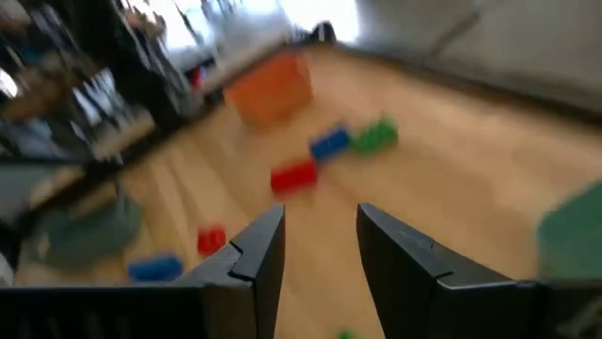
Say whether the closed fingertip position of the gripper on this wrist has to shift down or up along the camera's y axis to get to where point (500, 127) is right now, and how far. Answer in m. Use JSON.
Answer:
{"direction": "up", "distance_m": 0.068}

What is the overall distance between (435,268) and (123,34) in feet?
1.886

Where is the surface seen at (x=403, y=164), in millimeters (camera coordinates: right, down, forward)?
(132, -4, 391)

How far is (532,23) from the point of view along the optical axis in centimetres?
181.0

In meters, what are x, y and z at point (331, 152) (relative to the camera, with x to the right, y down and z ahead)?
(0.046, -0.022, 0.441)

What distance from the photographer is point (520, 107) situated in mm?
386

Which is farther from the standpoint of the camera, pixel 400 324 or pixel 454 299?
pixel 400 324

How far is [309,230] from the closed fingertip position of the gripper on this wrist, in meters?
0.270

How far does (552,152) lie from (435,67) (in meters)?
0.213

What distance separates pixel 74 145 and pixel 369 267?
1.762 m

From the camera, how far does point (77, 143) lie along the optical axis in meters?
1.468

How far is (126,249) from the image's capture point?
0.461 metres

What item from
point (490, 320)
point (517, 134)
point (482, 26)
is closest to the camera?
point (490, 320)

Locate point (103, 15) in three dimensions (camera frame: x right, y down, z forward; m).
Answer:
(-0.272, -0.211, 0.422)

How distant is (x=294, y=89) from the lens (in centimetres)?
54.2

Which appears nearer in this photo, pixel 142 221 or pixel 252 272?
pixel 252 272

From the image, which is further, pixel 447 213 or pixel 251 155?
pixel 251 155

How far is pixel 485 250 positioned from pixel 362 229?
0.830 feet

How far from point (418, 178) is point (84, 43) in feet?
1.677

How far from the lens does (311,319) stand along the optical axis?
30.1cm

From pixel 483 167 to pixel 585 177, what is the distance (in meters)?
0.088

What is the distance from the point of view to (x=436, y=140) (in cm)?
39.8

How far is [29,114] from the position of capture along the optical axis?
127.8 cm

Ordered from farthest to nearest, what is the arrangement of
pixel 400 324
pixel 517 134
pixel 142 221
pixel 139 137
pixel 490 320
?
pixel 139 137 > pixel 142 221 > pixel 517 134 > pixel 400 324 > pixel 490 320

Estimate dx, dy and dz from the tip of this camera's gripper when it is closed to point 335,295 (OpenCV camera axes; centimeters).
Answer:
(2.5, 11.1, 20.1)

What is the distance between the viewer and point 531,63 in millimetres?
1592

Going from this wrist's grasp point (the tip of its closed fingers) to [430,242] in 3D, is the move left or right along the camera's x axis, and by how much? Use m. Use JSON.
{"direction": "right", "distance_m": 0.021}
